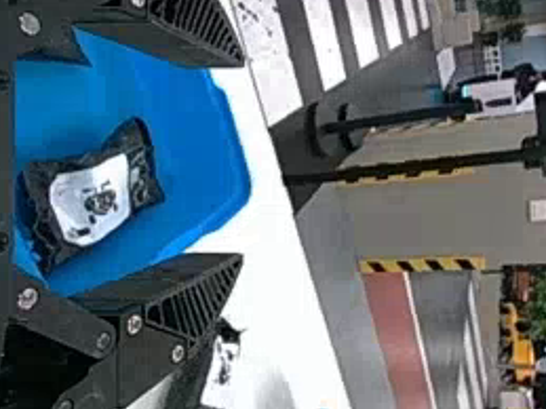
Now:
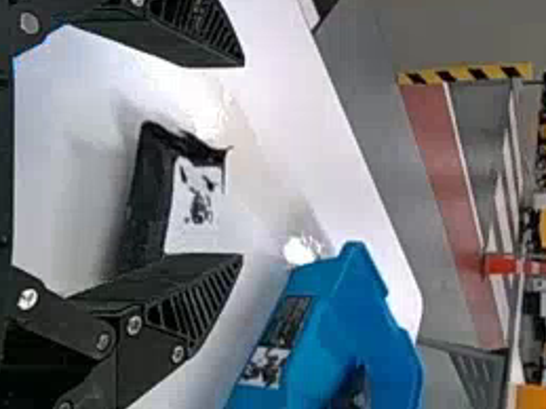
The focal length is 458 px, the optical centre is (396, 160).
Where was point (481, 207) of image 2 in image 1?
[443, 407]
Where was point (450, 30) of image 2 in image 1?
[409, 225]
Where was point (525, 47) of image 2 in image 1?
[473, 239]
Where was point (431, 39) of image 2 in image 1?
[392, 232]
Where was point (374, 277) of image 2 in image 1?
out of view
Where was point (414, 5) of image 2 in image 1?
[378, 202]
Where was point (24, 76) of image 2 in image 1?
hidden
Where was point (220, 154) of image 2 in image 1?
[236, 334]
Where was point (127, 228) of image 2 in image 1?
[173, 388]
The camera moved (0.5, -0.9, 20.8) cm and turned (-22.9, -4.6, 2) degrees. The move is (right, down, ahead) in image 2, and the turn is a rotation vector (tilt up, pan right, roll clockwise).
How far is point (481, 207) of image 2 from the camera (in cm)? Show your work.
Same point in image 1: (443, 407)
Lens distortion: small
With the camera's turn undone = (443, 407) rotated by (22.9, 4.6, -2) degrees = (478, 203)
Parallax in y = 203 - 207 = -4 px, too small to triangulate
Estimated depth ≈ 523.1 cm
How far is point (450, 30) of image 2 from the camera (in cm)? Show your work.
Same point in image 1: (409, 225)
Lens distortion: small
With the camera's turn undone = (409, 225) rotated by (22.9, 4.6, -2) degrees = (446, 37)
Parallax in y = 37 - 30 = 7 px, too small to triangulate
Estimated depth ≈ 247.2 cm
